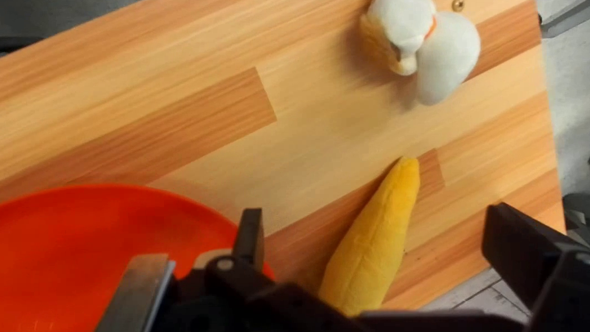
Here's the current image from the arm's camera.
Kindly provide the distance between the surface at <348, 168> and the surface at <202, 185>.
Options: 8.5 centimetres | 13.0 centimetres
8.5 centimetres
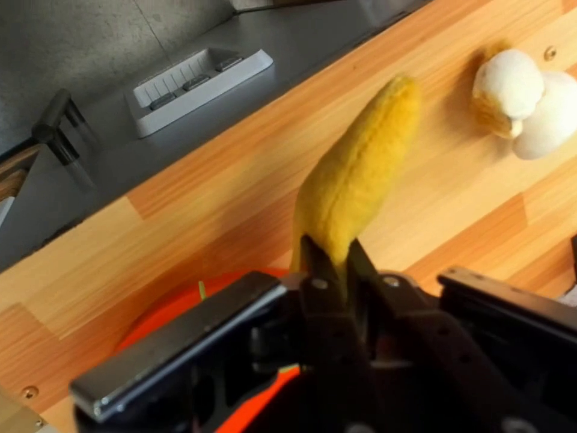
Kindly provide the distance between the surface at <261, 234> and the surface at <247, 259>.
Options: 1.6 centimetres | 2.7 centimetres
1.6 centimetres
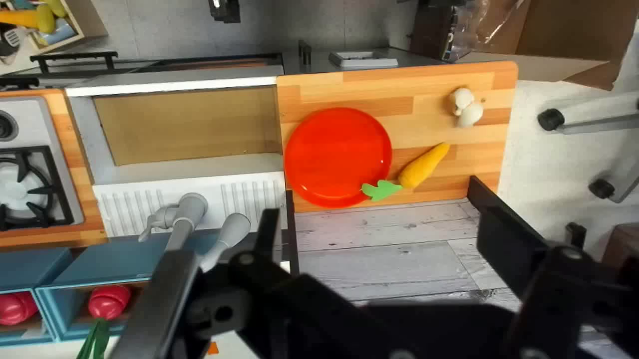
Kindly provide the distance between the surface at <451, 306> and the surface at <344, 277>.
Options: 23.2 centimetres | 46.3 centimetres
46.3 centimetres
